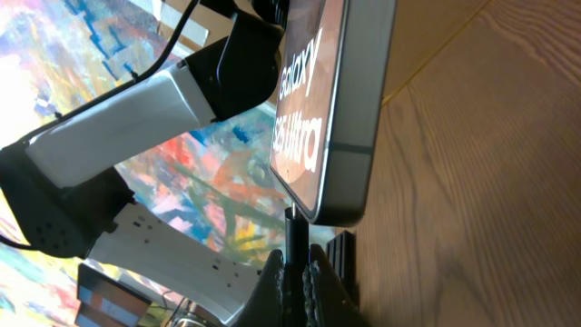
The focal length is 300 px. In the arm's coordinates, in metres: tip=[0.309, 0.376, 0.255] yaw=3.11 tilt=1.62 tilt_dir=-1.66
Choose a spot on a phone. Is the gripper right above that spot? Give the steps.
Phone: at (333, 137)
Where the gripper would land: below the image
Offset right in the image: about 0.047 m
Offset up in the image: about -0.033 m (measured in the arm's xy plane; from this camera angle, the point appears above the landing spot)
Image right, in the arm's axes = (cos(yaw), sin(yaw)) = (cos(3.11), sin(3.11)) = (-1.000, 0.032)
Image up, in the arm's axes = (-sin(yaw), cos(yaw)) = (-0.032, -1.000)
Move = offset right * image right + offset up * image up = 0.047 * (-1.000, 0.032) + (-0.033) * (-0.032, -1.000) = (-0.046, 0.035) m
Goal = tip + move = (0.309, 0.376) + (-0.046, 0.035) = (0.263, 0.411) m
Length of the move = sqrt((-0.046)^2 + 0.035^2) = 0.058 m
Lined up (within 0.02 m)? 0.058 >= 0.02, so no
